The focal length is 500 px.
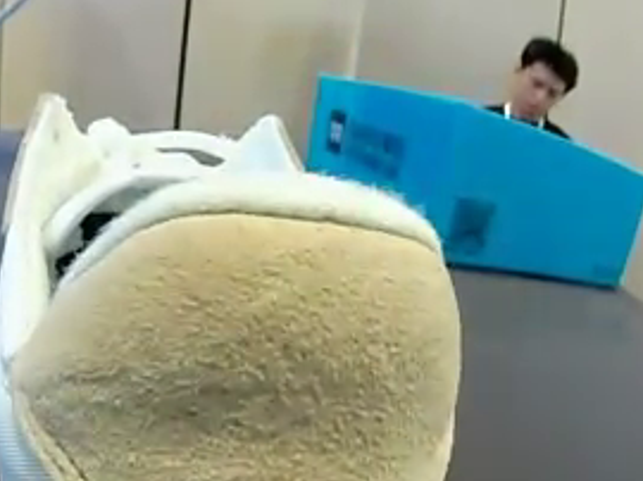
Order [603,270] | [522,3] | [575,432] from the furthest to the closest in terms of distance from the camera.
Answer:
[522,3]
[603,270]
[575,432]

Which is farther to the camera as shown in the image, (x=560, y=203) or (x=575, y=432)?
(x=560, y=203)

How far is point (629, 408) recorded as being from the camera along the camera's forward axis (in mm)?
277

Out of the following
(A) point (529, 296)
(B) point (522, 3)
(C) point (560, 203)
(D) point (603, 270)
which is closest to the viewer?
(A) point (529, 296)

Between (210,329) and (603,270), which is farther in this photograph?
(603,270)

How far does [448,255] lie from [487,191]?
67mm

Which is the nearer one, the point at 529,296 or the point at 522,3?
the point at 529,296

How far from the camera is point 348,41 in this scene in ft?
6.085

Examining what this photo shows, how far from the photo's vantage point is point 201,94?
5.470 feet

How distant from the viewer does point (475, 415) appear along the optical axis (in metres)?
0.231

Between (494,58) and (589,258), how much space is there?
1.605 metres

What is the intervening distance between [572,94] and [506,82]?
30.8cm

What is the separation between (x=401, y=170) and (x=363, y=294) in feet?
1.447

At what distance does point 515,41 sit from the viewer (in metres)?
1.831

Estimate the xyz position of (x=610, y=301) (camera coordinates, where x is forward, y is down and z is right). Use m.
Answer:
(0.489, 0.047, 0.324)

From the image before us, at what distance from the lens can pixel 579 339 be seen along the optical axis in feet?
1.183

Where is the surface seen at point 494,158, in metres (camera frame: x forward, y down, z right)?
(0.417, -0.075, 0.151)

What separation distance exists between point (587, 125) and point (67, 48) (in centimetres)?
204.4

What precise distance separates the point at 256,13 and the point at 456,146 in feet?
4.781

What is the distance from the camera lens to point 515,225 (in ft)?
1.478

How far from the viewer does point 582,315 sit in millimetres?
415

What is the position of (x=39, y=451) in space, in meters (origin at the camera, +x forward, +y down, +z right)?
(0.049, 0.025, -0.034)

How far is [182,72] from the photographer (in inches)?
63.73
